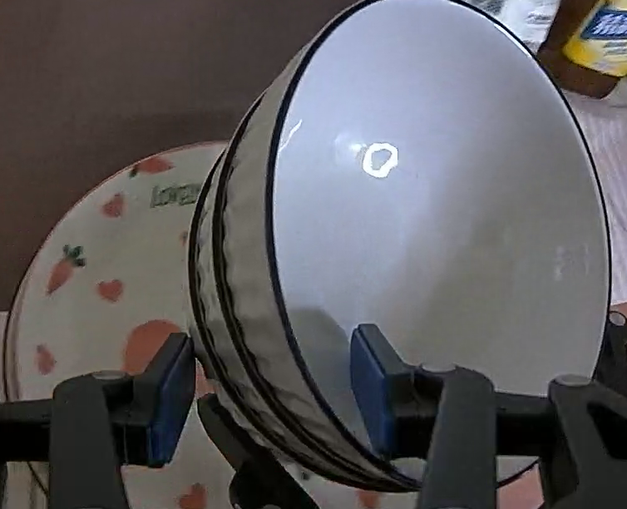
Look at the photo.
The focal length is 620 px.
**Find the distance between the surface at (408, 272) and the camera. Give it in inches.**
7.3 in

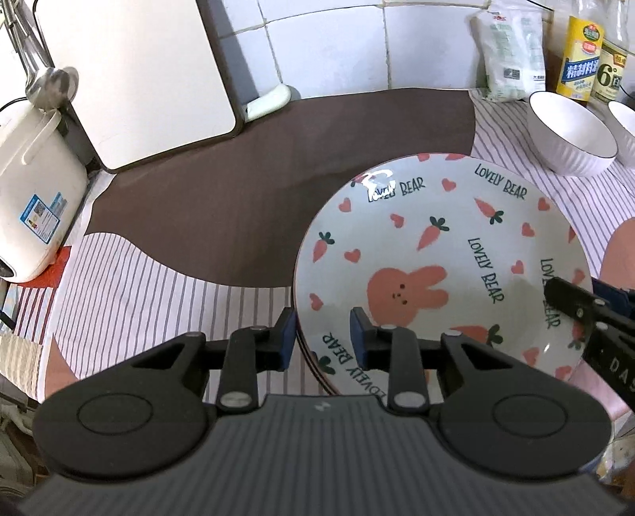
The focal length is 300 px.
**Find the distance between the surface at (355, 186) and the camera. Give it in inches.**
8.2 in

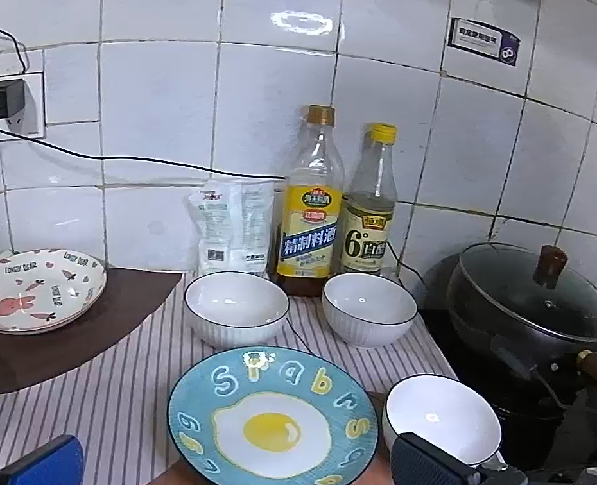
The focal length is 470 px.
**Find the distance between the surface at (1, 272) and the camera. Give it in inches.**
22.7 in

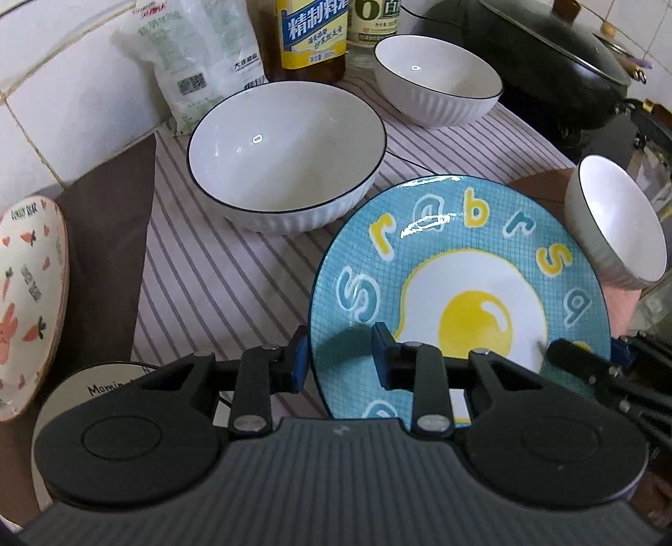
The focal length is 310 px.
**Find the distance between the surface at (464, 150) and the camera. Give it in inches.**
9.8 in

